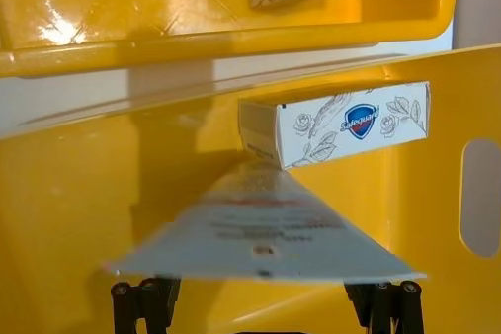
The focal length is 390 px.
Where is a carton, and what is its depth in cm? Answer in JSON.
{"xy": [336, 128], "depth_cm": 20.2}
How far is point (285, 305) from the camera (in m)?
0.307
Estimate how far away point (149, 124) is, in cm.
23.8
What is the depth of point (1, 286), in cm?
21.4
